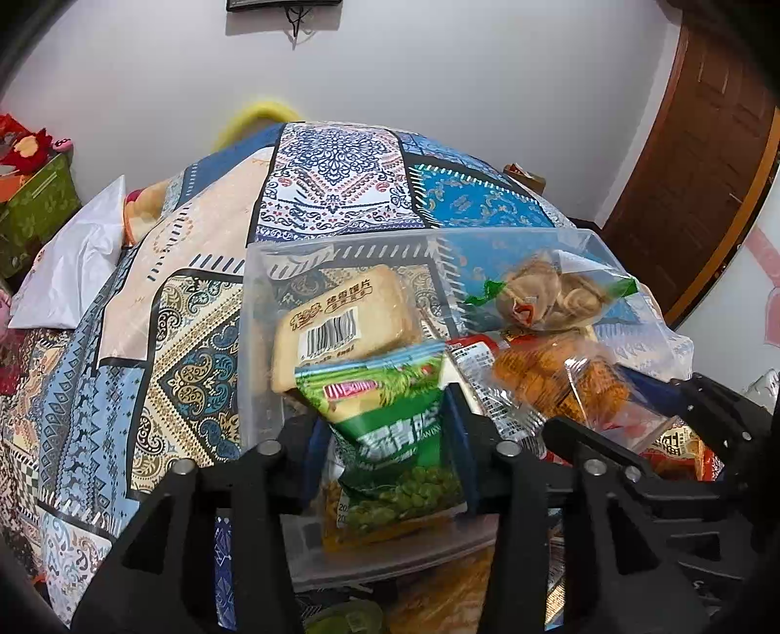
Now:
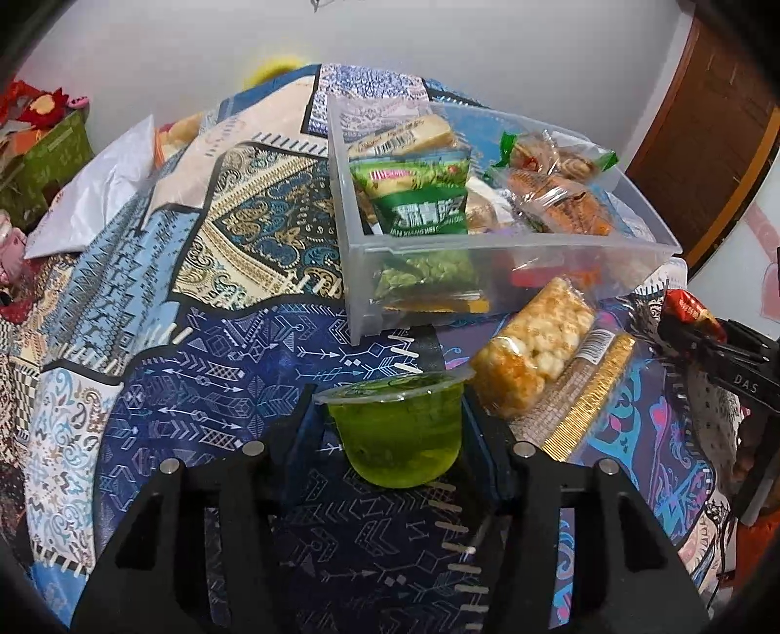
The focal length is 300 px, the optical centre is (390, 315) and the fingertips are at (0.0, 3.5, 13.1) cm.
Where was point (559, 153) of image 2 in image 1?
[562, 282]
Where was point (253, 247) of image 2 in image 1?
[199, 428]
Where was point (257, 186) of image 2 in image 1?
[199, 332]
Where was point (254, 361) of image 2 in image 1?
[218, 564]
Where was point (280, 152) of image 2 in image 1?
[223, 279]
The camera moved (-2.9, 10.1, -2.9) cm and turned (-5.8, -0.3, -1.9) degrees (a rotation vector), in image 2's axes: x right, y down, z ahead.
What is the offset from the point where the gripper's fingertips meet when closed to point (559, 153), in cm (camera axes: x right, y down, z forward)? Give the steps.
Same point in image 1: (562, 282)
Lens distortion: too large to triangulate
Depth ≈ 19.4 cm
Right of the camera ≈ 14.1 cm
Down from the camera ≈ -13.4 cm
Offset = (right, down, depth) - fingertips = (14.1, -13.4, 19.4) - (0.0, 3.5, 13.1) = (14.1, -16.9, 6.3) cm
Is that point where the fingertips would close? no
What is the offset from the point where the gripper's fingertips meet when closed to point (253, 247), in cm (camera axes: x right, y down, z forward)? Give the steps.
Same point in image 1: (199, 428)
Lens distortion: too large to triangulate
Depth ≈ 19.1 cm
Right of the camera ≈ -9.6 cm
Down from the camera ≈ -4.8 cm
Offset = (right, down, depth) - fingertips = (-9.6, -4.8, 19.1) - (0.0, 3.5, 13.1) = (-9.6, -8.3, 6.0) cm
Is that point where the fingertips would close? no
